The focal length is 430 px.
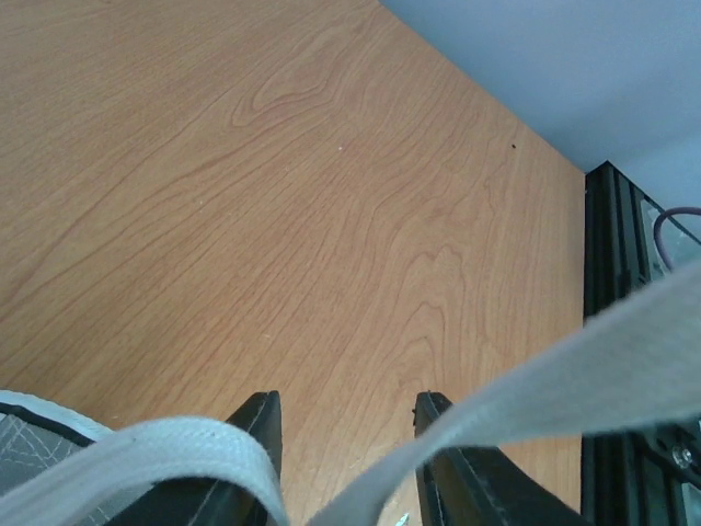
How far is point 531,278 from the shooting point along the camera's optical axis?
1.189 feet

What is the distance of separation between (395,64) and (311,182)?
0.730 ft

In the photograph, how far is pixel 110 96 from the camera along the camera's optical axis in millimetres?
247

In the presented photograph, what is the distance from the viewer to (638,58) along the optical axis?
49.5 centimetres

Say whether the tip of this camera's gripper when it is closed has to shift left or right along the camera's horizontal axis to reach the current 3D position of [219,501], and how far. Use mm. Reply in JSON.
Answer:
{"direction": "left", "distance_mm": 17}

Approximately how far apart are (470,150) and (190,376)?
0.342 meters

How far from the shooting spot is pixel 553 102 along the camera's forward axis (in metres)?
0.557

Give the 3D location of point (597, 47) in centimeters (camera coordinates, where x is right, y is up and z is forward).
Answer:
(29.8, 25.8, 50.2)

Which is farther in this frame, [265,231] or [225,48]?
[225,48]

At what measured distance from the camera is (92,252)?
0.652 ft

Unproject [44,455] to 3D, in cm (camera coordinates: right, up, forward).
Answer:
(-8.9, -5.6, 12.5)

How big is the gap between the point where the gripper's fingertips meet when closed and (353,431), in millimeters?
131

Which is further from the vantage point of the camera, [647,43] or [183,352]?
[647,43]

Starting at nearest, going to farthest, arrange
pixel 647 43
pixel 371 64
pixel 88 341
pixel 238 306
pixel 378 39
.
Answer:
pixel 88 341 → pixel 238 306 → pixel 371 64 → pixel 378 39 → pixel 647 43

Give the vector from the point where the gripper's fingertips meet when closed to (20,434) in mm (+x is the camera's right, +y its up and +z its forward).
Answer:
(-98, -16, 31)

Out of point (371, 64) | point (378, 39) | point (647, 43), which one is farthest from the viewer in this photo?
point (647, 43)

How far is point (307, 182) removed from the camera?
29.1 centimetres

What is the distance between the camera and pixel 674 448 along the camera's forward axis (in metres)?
0.319

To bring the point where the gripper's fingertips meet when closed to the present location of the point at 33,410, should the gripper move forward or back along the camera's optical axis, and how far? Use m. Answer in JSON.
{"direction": "forward", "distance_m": 0.042}

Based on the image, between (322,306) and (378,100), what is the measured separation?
0.749 ft

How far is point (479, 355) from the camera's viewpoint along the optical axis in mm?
286

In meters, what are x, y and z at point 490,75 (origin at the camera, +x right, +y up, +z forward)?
(0.191, 0.253, 0.566)

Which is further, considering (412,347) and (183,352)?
(412,347)

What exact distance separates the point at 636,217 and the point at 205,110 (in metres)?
0.533

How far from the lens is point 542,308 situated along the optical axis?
0.349 m

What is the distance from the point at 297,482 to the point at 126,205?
160 mm

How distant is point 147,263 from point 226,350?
2.26 inches
